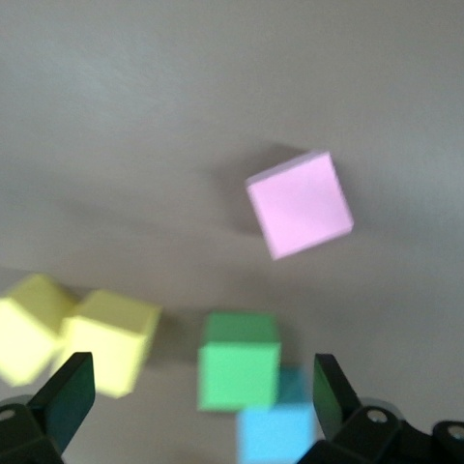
Distance from the end of the fingers to the light blue block at column 275, row 435, please. No need to be exact. 20 cm
What's the forward offset of the green block at column 240, row 350 from the fingertips along the tool axis? No need to be exact. 14 cm
How much more must the gripper move forward for its fingers to be level with the yellow block at column 113, row 326? No need to be exact. 15 cm
to reach the yellow block at column 113, row 326 do the jaws go right? (yes/no) No
Lateral shift needed to align the end effector with the green block at column 240, row 350? No need to be exact. Right 2 cm
